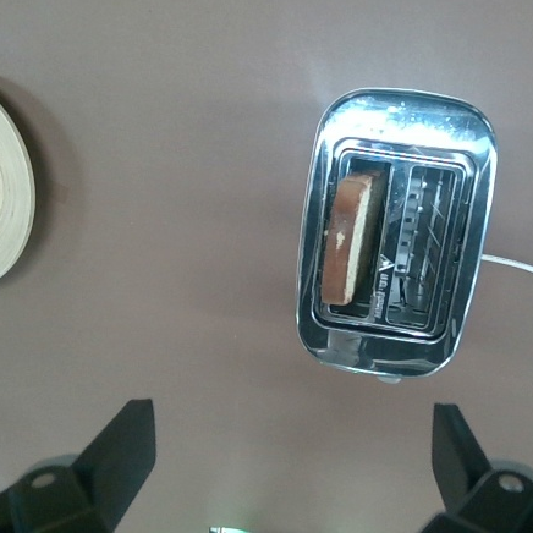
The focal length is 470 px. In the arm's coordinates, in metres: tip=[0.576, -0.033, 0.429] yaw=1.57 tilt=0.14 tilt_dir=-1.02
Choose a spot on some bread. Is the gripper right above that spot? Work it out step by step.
Bread: pixel (351, 241)
Spot straight below the gripper: (343, 271)
Offset right in the image ≈ 0.006 m
Offset up in the image ≈ 0.024 m
Image right, in the arm's axes = (cos(yaw), sin(yaw)) = (cos(1.57), sin(1.57)) = (0.001, 1.000)
Image up, in the arm's axes = (-sin(yaw), cos(yaw)) = (-1.000, 0.001)
Move = offset right × image right + offset up × image up = 0.006 × (0.001, 1.000) + 0.024 × (-1.000, 0.001) = (-0.024, 0.006) m
New position = tip + move = (0.576, -0.033) + (-0.024, 0.006) = (0.552, -0.027) m
Length of the move = √((-0.024)² + 0.006²) = 0.025 m
Lined up (within 0.02 m)? 0.025 ≥ 0.02, so no
